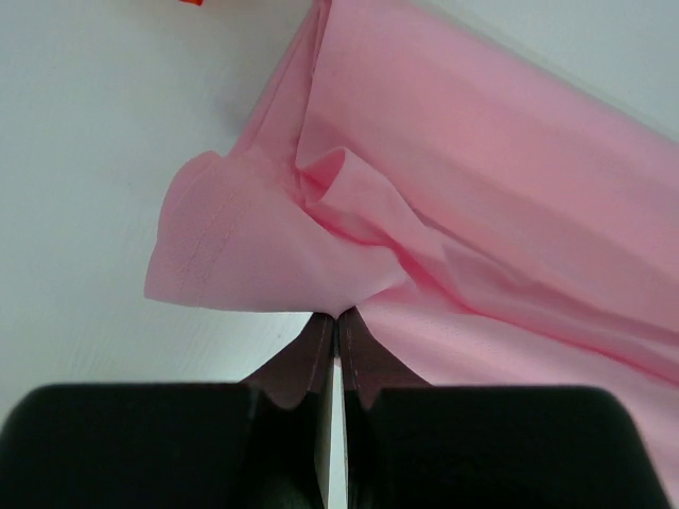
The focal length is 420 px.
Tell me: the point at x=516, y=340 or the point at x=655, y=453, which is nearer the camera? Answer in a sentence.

From the camera's viewpoint, the closer of the point at x=516, y=340 and the point at x=655, y=453 is the point at x=516, y=340.

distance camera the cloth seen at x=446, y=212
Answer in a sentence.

Seen from the camera, the cloth seen at x=446, y=212 lies at a depth of 237 millimeters.

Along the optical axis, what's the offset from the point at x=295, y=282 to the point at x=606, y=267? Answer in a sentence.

The point at x=606, y=267 sits deeper in the scene than the point at x=295, y=282, by 117 millimeters.

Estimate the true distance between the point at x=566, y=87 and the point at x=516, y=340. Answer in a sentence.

distance from the point at x=566, y=87 to the point at x=516, y=340 is roughly 154 millimeters

